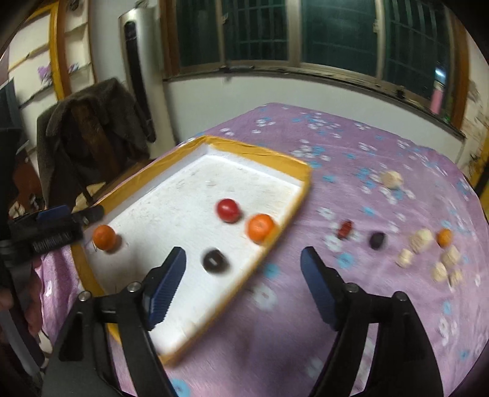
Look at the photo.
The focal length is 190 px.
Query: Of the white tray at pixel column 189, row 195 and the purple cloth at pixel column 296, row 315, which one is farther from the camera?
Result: The white tray, by depth.
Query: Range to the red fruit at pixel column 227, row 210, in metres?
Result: I'd estimate 0.222 metres.
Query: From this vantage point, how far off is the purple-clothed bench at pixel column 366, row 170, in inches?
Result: 12.3 inches or so.
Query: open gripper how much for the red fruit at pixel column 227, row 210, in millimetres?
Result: Best guess: 28 millimetres.
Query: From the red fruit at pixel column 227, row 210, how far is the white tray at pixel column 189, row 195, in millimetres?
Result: Estimated: 84 millimetres.
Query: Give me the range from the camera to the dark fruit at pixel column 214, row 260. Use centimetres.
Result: 17.6 centimetres, roughly.
